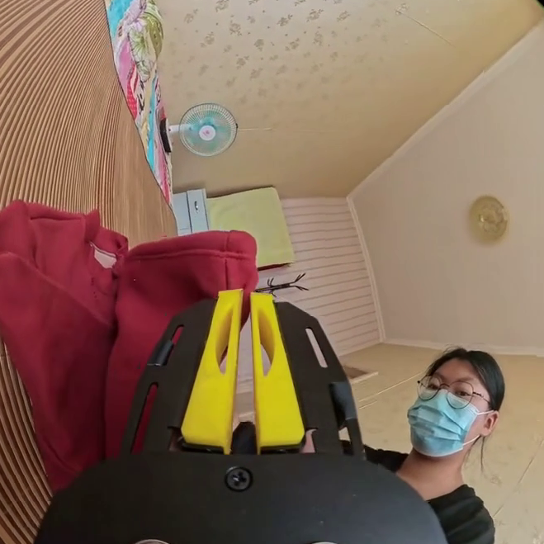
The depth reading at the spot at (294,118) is 2.24 m.
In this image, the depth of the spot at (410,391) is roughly 1.95 m.
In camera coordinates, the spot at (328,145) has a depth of 2.81 m.
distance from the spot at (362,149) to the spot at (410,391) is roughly 3.08 m
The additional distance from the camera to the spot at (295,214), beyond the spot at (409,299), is 0.84 m.
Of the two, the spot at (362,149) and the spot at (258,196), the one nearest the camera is the spot at (362,149).
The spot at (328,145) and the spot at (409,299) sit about 2.52 m from each other.
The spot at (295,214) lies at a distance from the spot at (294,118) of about 2.01 m.
